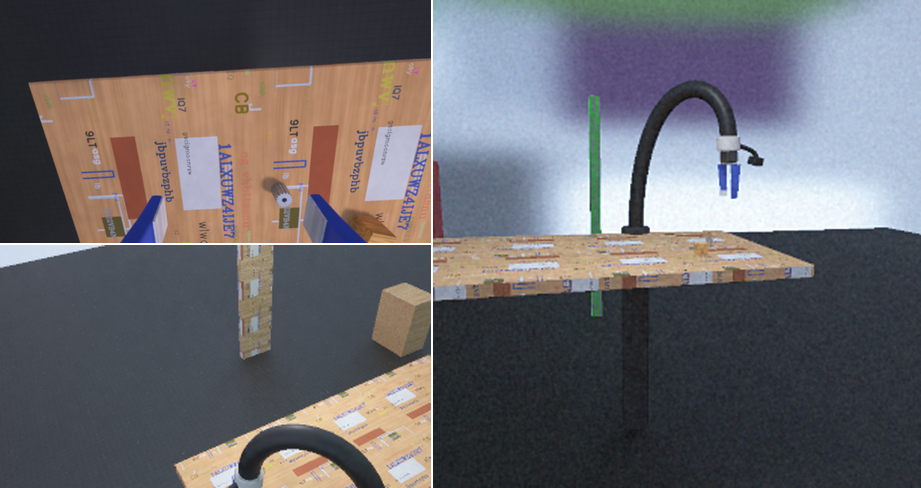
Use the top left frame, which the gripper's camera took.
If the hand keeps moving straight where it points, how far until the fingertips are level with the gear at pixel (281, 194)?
10.4 centimetres

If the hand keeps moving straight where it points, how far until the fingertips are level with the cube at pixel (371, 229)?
9.9 centimetres

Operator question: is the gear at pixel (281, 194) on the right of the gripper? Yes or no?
yes

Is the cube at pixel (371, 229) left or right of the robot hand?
right

